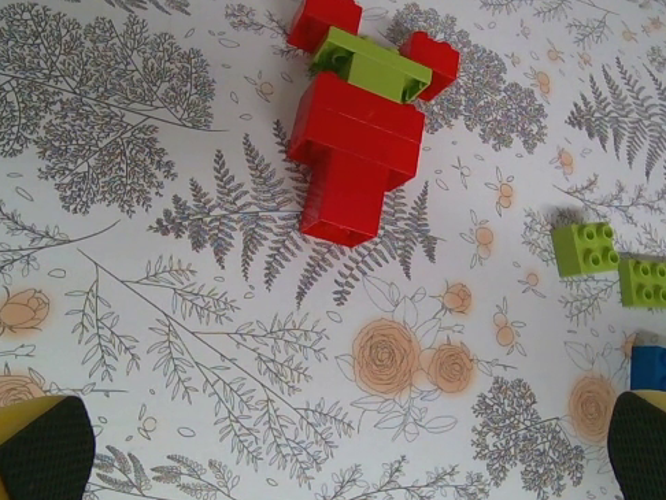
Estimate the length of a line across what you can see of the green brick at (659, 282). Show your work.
Actual size ≈ 3.3 cm
Edge pixels: (659, 260), (659, 308)
Size in the image = 308 − 260 = 48 px
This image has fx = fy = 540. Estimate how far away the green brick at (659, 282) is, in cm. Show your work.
Depth = focal length × actual size ÷ size in the image = 540 × 3.3 ÷ 48 = 37.1 cm
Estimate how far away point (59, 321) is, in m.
0.23
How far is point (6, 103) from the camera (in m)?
0.24
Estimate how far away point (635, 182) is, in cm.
39.1
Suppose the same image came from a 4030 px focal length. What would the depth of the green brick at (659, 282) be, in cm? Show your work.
Depth = focal length × actual size ÷ size in the image = 4030 × 3.3 ÷ 48 = 277.1 cm
